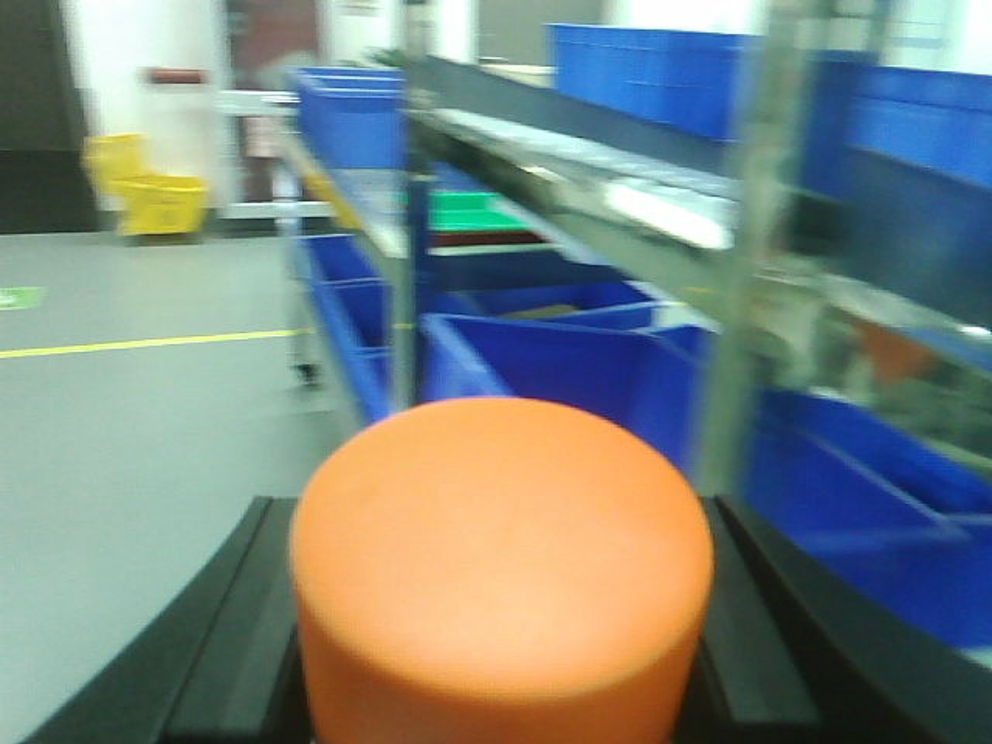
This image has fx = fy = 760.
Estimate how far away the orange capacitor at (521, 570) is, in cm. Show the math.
Actual size ≈ 4.6 cm
Edge pixels: (292, 570), (713, 570)
Size in pixels = 713 - 292 = 421 px
Depth = focal length × actual size / size in pixels = 760 × 4.6 / 421 = 8.3 cm
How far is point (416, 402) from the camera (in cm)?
105.9
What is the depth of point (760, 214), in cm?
39.9
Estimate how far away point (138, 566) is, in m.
1.733
